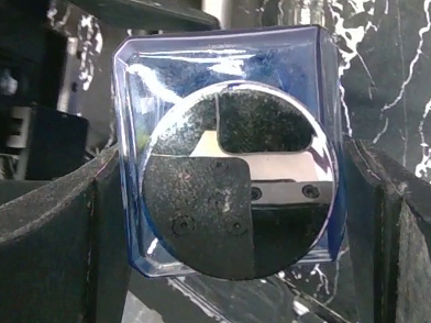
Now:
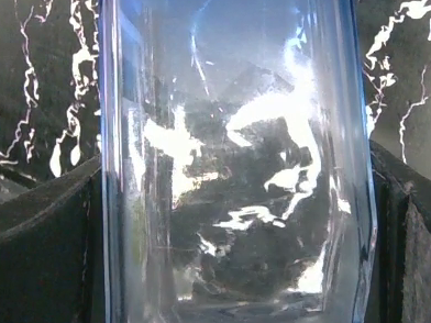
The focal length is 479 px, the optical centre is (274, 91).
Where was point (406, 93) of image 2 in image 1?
out of view
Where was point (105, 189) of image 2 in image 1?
moved
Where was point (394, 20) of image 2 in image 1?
out of view
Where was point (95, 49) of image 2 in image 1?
hidden
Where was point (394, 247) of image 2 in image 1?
on the gripper
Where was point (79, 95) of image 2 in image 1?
hidden
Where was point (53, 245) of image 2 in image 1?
on the gripper
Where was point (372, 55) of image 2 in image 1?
out of view
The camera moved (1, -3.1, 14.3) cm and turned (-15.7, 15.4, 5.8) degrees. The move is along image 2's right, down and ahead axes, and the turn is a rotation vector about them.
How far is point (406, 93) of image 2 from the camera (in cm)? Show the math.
Match in image 1: out of view, so can't triangulate
Depth ≈ 25.3 cm
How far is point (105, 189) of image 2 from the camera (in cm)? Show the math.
Match in image 1: it moved, so can't triangulate
Depth ≈ 10.3 cm
